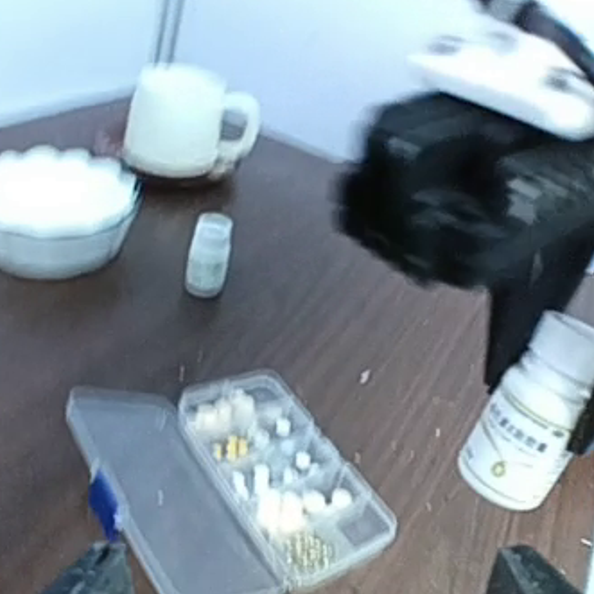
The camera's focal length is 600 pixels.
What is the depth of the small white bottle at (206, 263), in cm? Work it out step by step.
True size ≈ 6.2 cm
Opposite edges: (202, 297), (214, 214)
Apparent size = √((214 − 202)² + (297 − 214)²) = 84 px
Distance = focal length × true size / apparent size = 600 × 6.2 / 84 = 44.3 cm
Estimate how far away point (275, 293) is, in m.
0.474
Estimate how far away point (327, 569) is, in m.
0.260
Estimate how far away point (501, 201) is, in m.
0.086
